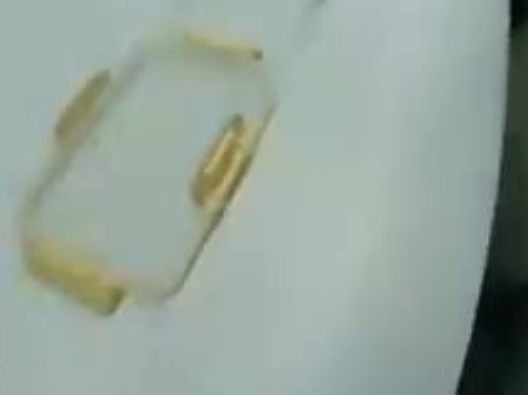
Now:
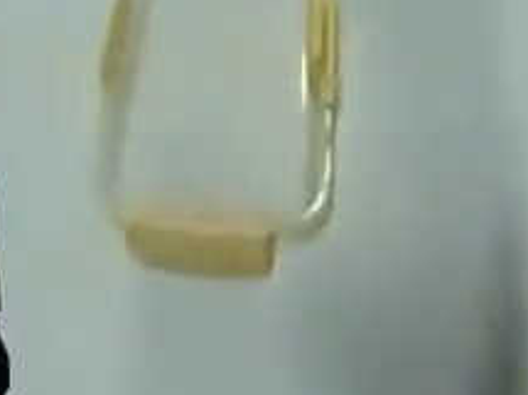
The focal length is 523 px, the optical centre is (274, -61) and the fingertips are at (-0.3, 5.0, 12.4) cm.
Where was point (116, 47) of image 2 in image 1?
[76, 116]
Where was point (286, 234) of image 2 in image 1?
[138, 293]
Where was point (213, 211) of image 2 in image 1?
[93, 257]
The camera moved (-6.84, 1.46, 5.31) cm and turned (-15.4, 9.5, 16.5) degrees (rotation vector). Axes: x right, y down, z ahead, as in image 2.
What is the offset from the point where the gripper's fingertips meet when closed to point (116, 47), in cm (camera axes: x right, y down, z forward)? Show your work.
Match in image 1: (76, 116)
Lens distortion: too large to triangulate
Depth by eye ≈ 24.3 cm
Right of the camera ≈ -7.7 cm
Down from the camera ≈ 5.3 cm
Offset = (right, down, depth) - fingertips = (-7.7, 5.3, 24.3) - (-0.3, 5.0, 12.4) = (-7.4, 0.3, 11.9) cm
Would closing now pinch that exact spot? no
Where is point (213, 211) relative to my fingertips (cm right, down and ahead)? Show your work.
Match in image 1: (93, 257)
Lens distortion: too large to triangulate
Depth by eye ≈ 20.5 cm
Right of the camera ≈ -2.7 cm
Down from the camera ≈ 11.9 cm
Offset = (right, down, depth) - fingertips = (-2.7, 11.9, 20.5) - (-0.3, 5.0, 12.4) = (-2.4, 6.9, 8.1) cm
Would closing now pinch that exact spot? no
